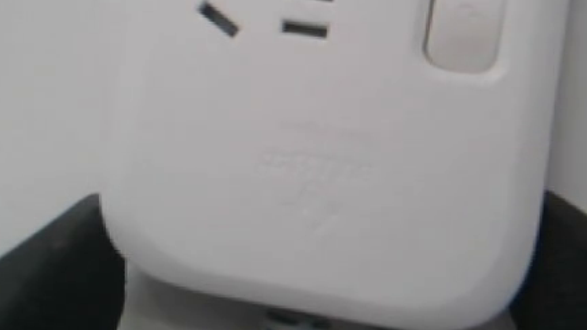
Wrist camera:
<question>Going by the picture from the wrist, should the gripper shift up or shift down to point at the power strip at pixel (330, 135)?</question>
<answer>Go up.</answer>
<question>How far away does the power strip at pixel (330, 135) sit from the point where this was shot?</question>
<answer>I'd estimate 10.3 cm.</answer>
